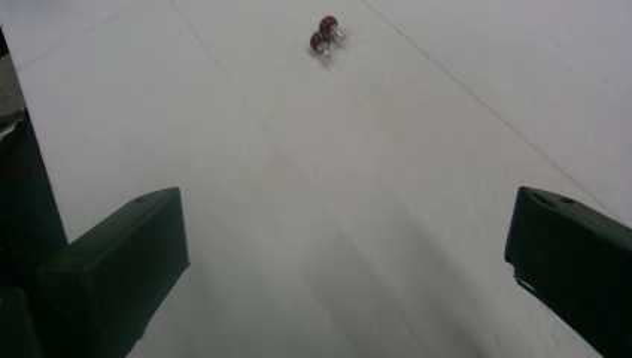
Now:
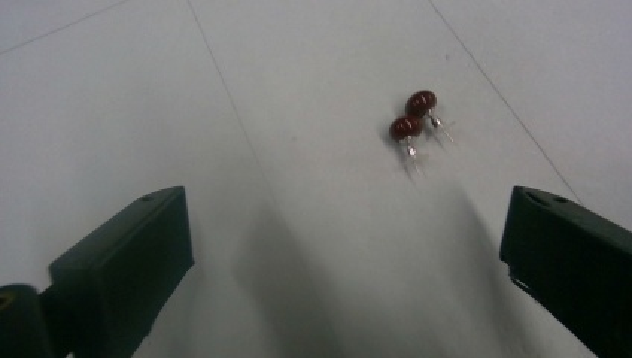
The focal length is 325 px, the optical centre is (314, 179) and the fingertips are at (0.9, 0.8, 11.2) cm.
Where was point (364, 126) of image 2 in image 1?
[295, 48]
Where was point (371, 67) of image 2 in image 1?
[296, 14]
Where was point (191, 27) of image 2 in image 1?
[175, 16]
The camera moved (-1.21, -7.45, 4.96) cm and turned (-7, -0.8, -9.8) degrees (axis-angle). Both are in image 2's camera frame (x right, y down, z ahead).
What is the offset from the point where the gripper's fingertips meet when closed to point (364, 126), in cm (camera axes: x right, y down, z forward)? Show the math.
Same point in image 1: (295, 48)
Lens distortion: small
Corrected for the turn = (295, 48) rotated by (7, 0.8, 9.8) degrees = (326, -2)
Disparity in y = -2 - 126 = -128 px
Pixels from centre = -2 - 179 = -181 px
Depth = (focal length * move down - pixels from centre * move ahead) / disparity = (325 * (-7.45) - (-181) * 4.96) / (-128) = (-2421.25 - (-897.76)) / (-128) = -1523.49 / (-128) = 11.9 cm
Right of the camera = (x - centre x) * depth / focal length = (364 - 314) * 11.9 / 325 = 1.8 cm
Down from the camera = (y - centre y) * depth / focal length = (126 - 179) * 11.9 / 325 = -1.9 cm
Offset = (right, down, depth) - fingertips = (1.8, -1.9, 11.9) - (0.9, 0.8, 11.2) = (0.9, -2.7, 0.7) cm
Would the fingertips close on that exact spot? no
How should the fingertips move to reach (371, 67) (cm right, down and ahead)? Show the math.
Same point in image 1: (296, 14)
Lens distortion: small
Corrected for the turn = (296, 14) rotated by (7, 0.8, 9.8) degrees = (333, -40)
Disparity in y = -40 - 67 = -107 px
Pixels from centre = -40 - 179 = -219 px
Depth = (focal length * move down - pixels from centre * move ahead) / disparity = (325 * (-7.45) - (-219) * 4.96) / (-107) = (-2421.25 - (-1086.24)) / (-107) = -1335.01 / (-107) = 12.5 cm
Right of the camera = (x - centre x) * depth / focal length = (371 - 314) * 12.5 / 325 = 2.2 cm
Down from the camera = (y - centre y) * depth / focal length = (67 - 179) * 12.5 / 325 = -4.3 cm
Offset = (right, down, depth) - fingertips = (2.2, -4.3, 12.5) - (0.9, 0.8, 11.2) = (1.3, -5.1, 1.3) cm
Would the fingertips close on that exact spot? no
